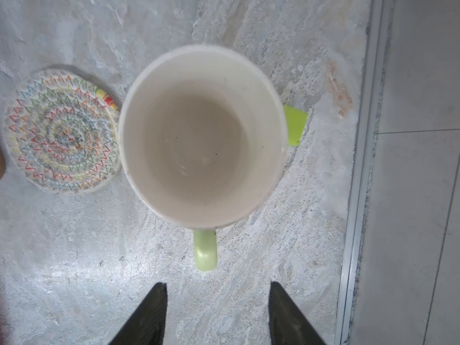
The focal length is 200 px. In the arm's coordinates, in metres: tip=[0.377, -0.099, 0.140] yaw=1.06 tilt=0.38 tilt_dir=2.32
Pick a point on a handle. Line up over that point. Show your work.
Handle: at (203, 237)
Where the gripper would land: (209, 259)
Error right in the picture ≈ -0.004 m
Error up in the picture ≈ 0.014 m
Picture right, in the arm's axes = (cos(yaw), sin(yaw)) = (cos(1.06), sin(1.06)) = (0.489, 0.872)
Picture up, in the arm's axes = (-sin(yaw), cos(yaw)) = (-0.872, 0.489)
Move = error right · picture right + error up · picture up = -0.004 · (0.489, 0.872) + 0.014 · (-0.872, 0.489) = (-0.014, 0.003) m
Goal = tip + move = (0.377, -0.099) + (-0.014, 0.003) = (0.363, -0.096) m
Distance to move = √((-0.014)² + 0.003²) = 0.014 m
Lined up before moving (within 0.02 m)? 0.014 < 0.02, so yes
